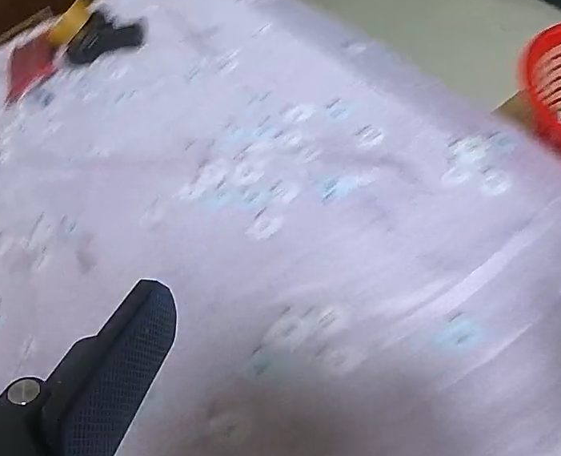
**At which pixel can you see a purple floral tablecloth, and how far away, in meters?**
[141, 188], 0.398 meters

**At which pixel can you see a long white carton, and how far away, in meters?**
no long white carton visible

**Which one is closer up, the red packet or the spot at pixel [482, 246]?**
spot at pixel [482, 246]

